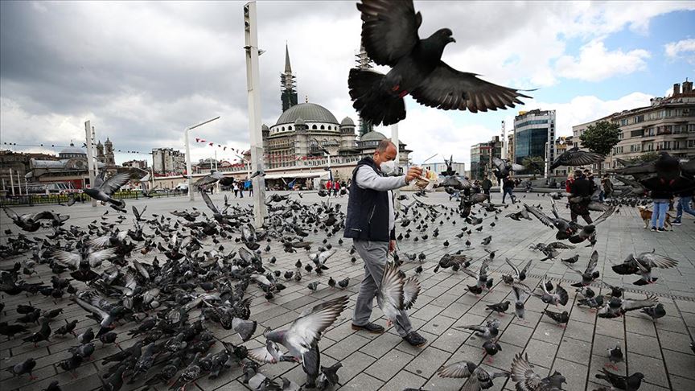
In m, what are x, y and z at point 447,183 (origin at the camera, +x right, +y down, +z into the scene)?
(2.89, -0.36, 8.84)

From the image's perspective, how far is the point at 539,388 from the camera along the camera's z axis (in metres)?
2.68

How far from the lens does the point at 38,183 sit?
69.1 metres

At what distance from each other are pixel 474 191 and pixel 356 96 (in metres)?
9.10

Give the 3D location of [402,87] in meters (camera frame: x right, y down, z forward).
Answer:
(0.42, -0.82, 2.32)

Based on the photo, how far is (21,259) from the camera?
28.9 ft

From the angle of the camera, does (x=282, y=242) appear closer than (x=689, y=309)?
No

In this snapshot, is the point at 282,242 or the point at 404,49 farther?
the point at 282,242

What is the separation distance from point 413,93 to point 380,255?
1940 millimetres

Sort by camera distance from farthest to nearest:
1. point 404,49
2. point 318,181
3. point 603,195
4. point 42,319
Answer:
point 318,181, point 603,195, point 42,319, point 404,49

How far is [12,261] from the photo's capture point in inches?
342

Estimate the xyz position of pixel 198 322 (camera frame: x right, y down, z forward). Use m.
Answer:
(-1.99, 1.69, 4.08)

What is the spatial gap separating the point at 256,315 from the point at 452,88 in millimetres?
4315

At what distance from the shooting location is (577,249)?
8867 mm

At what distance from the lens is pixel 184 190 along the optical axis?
171 feet

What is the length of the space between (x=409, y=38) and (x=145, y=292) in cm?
533

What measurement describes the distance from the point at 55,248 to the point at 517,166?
51.5ft

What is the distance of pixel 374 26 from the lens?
2.13 metres

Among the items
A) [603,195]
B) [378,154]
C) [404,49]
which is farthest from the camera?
[603,195]

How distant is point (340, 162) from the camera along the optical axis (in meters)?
74.4

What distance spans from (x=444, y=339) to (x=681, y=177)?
393cm

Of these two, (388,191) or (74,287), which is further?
(74,287)

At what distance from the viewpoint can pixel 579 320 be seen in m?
4.42
